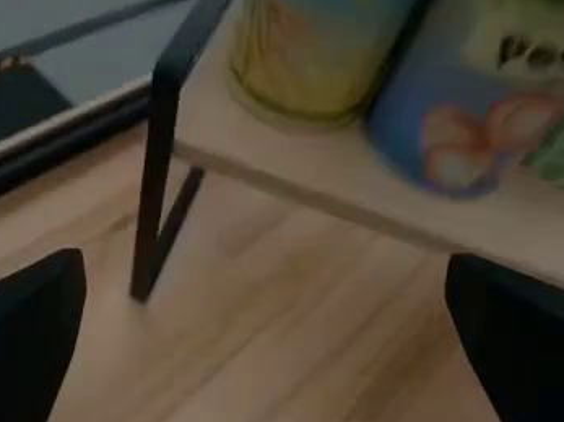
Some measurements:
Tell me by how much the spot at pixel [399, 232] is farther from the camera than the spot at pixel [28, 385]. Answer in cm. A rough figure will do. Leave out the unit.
14
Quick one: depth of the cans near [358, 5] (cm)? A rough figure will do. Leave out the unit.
17
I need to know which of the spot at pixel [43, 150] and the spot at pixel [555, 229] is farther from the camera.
spot at pixel [43, 150]
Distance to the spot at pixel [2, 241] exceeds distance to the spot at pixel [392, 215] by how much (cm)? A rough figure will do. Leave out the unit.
10
